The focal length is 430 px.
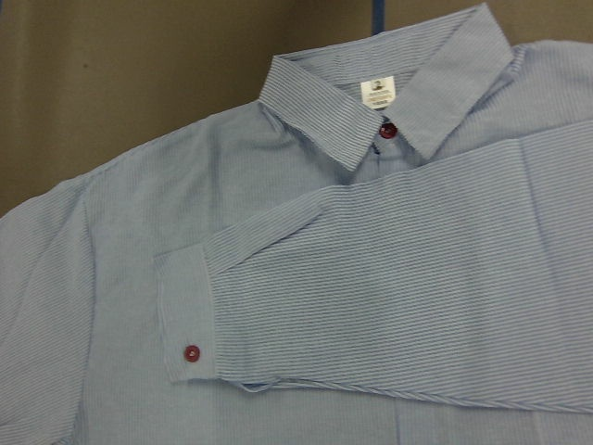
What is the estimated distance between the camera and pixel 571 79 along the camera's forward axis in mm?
304

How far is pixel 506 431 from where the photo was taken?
26.9 cm

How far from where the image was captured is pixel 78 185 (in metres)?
0.39

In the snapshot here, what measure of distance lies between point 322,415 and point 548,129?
0.841ft

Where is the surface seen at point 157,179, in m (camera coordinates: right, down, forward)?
(-0.120, -0.036, 0.368)

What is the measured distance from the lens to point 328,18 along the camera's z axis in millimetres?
360

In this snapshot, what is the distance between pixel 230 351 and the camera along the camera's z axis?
322 mm

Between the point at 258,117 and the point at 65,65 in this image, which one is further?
the point at 65,65

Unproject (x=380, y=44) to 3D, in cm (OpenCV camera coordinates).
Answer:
(6.6, -14.0, 34.0)

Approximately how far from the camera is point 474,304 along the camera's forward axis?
0.29m

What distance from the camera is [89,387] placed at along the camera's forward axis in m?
0.35

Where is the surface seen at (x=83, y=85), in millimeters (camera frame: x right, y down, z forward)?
(-203, -128, 406)

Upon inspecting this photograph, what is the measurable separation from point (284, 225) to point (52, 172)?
9.19 inches

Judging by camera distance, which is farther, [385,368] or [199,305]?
[199,305]

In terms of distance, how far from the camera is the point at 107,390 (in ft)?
1.13

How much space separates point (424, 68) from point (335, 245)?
150 mm

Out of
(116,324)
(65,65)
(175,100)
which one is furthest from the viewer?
(65,65)

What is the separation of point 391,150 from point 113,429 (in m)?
0.30

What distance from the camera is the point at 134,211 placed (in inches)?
14.45

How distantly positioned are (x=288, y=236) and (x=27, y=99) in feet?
1.00

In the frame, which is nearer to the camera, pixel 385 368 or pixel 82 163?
pixel 385 368

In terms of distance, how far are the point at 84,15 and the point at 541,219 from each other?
1.464ft

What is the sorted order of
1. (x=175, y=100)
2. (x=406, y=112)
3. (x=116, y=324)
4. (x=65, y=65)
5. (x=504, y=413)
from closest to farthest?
(x=504, y=413)
(x=406, y=112)
(x=116, y=324)
(x=175, y=100)
(x=65, y=65)
